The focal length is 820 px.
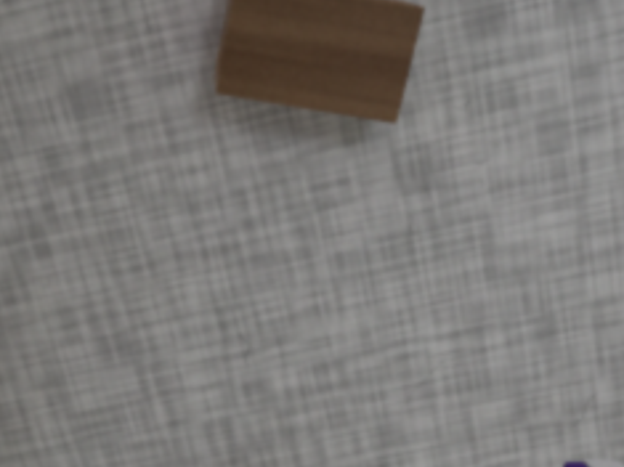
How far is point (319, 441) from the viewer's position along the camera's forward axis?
0.238 m

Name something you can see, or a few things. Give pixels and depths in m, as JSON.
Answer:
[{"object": "block", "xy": [317, 46], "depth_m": 0.180}]

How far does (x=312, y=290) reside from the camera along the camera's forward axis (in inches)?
8.72

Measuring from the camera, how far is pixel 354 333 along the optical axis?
22.8cm

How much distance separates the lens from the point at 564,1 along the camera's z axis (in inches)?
8.04

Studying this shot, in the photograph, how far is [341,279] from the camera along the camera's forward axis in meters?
0.222

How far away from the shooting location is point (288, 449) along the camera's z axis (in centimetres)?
23.8
